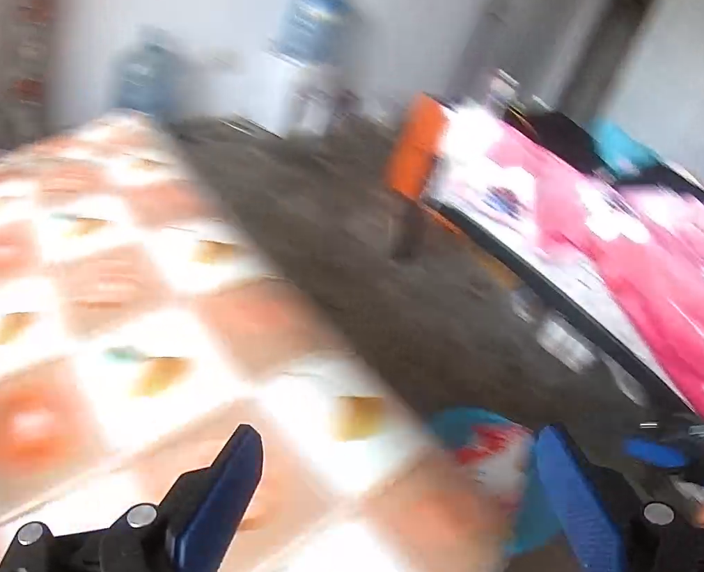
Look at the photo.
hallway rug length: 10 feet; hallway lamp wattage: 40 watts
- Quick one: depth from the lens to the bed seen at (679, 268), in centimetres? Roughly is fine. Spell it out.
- Seventy-four centimetres
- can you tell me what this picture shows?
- a blurry view of a room from a gripper, with a checked table on the left, a bed with pink bedding on the right and a blue bin on the floor between them.
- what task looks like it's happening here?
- not clear, the gripper is just over a table
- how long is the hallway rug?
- 10 feet
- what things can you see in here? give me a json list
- ["gripper", "table with checked cover", "bed", "pink floral bedding", "blue bin", "water dispenser", "blue water jugs"]
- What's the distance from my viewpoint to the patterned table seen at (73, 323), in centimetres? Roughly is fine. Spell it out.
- Twenty-eight centimetres
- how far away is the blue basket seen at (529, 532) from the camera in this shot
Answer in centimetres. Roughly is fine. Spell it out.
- Fifty-five centimetres
